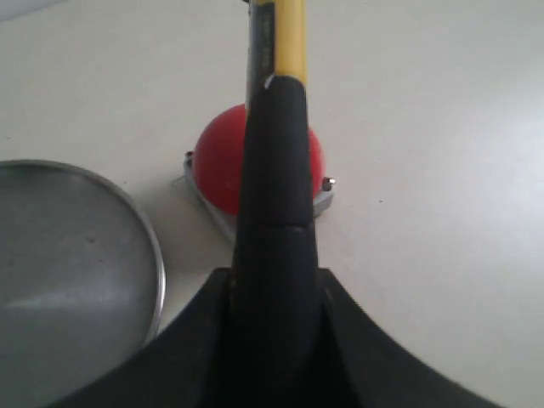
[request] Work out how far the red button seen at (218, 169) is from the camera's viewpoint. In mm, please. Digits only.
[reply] 259
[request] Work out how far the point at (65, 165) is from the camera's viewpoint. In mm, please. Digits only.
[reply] 304
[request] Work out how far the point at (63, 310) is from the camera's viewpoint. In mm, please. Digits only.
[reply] 262
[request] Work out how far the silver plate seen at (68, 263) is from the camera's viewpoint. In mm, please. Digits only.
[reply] 277
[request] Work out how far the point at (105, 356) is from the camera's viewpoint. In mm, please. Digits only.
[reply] 247
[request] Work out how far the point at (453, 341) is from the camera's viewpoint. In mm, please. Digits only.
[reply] 266
